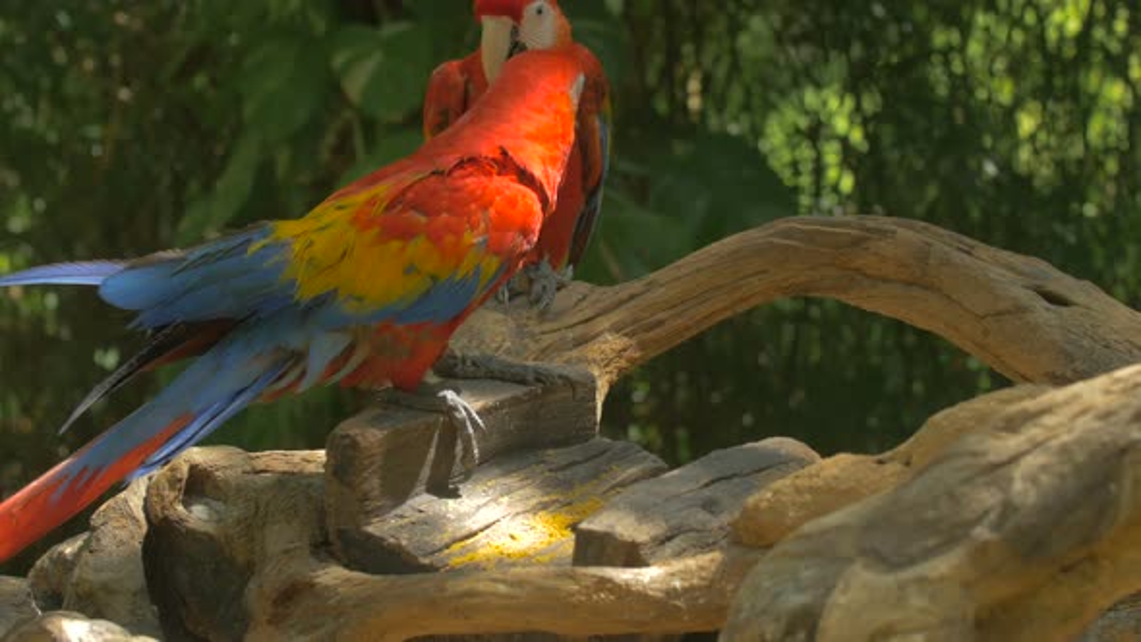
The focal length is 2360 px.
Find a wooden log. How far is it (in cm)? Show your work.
Position in the image: (501, 513)
Edge pixels: (347, 563), (660, 463)
Size in pixels = √((660 − 347)² + (563 − 463)²) = 329 px
True size ≈ 33.0 cm
Distance = focal length × true size ÷ size in pixels = 2360 × 33.0 ÷ 329 = 236.7 cm
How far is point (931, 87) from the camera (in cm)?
346.9
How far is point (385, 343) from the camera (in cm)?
239.1
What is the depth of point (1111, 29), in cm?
339.6
